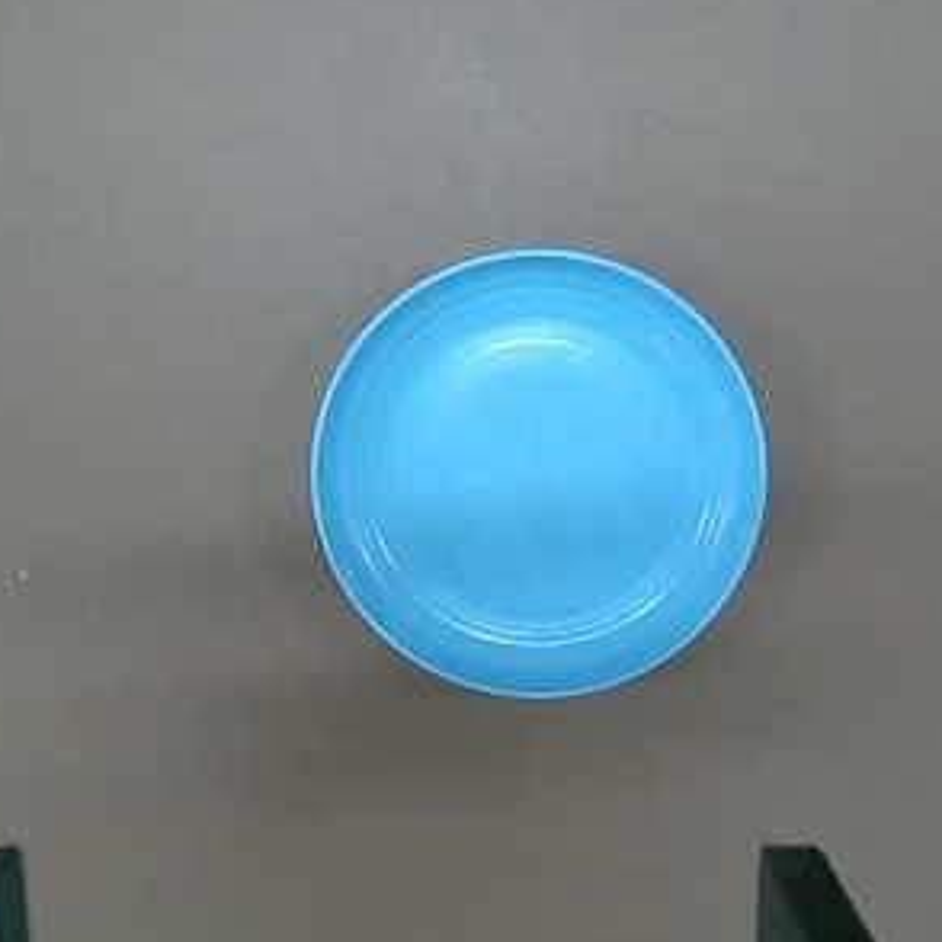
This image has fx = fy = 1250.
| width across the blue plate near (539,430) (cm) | 19.7 |
